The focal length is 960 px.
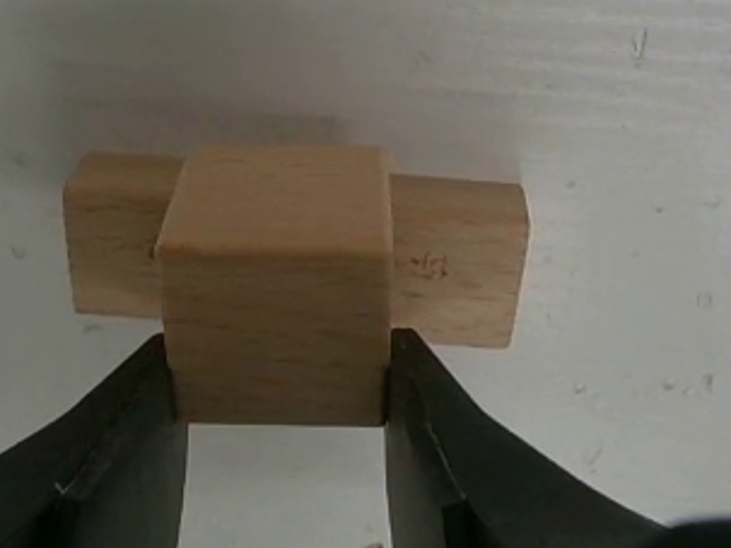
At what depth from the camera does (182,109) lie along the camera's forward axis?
15.5cm

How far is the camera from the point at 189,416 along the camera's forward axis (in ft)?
0.44

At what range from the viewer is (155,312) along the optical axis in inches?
6.20

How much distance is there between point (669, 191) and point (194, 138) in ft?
0.26

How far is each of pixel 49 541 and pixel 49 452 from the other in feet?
0.07

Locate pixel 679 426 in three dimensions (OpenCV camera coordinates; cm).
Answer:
(6.0, 2.9, 18.8)

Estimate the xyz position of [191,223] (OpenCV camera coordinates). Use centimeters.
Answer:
(-2.3, -0.7, 12.8)

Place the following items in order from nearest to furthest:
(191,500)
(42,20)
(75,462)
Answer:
(75,462), (42,20), (191,500)

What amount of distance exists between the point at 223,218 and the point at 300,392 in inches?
1.03

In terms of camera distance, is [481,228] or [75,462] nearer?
[75,462]

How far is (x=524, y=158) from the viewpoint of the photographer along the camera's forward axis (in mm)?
158

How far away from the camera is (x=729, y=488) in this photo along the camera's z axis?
196 millimetres

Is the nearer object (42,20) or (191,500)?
(42,20)

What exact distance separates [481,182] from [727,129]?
0.04 metres

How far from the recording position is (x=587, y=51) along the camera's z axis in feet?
0.48

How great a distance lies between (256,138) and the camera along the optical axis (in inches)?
6.20

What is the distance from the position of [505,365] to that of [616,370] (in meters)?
0.02

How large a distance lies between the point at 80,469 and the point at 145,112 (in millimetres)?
80

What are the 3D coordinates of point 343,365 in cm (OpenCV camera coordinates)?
(-0.3, 1.2, 13.1)

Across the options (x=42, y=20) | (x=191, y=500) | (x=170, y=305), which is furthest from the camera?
(x=191, y=500)

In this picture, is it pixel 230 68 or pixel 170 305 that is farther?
pixel 230 68

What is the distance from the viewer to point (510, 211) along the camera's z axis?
0.504ft

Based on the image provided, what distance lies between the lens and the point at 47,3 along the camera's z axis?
0.15m
